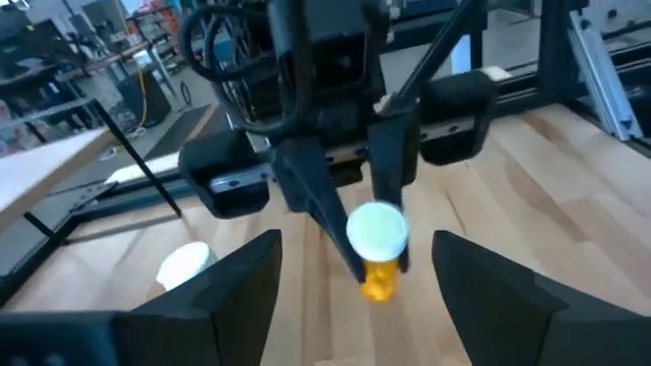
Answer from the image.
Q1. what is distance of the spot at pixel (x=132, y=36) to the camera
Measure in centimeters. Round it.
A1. 394 centimeters

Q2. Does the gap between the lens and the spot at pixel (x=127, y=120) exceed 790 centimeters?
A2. no

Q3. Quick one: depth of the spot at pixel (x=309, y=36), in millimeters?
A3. 152 millimeters

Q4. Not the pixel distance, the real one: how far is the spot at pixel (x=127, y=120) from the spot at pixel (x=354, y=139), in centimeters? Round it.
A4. 441 centimeters

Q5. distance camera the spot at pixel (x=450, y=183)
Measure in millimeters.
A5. 349 millimeters

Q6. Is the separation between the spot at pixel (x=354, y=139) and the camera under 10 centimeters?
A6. no

